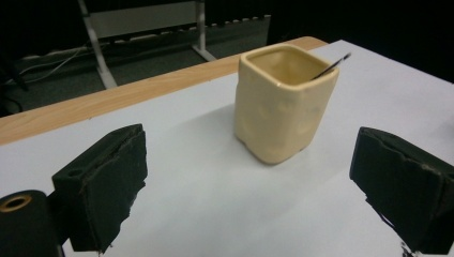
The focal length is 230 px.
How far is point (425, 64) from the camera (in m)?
0.857
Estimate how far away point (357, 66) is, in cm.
48.4
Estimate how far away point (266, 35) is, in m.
2.240
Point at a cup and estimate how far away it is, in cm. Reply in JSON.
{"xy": [281, 99], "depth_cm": 21.2}
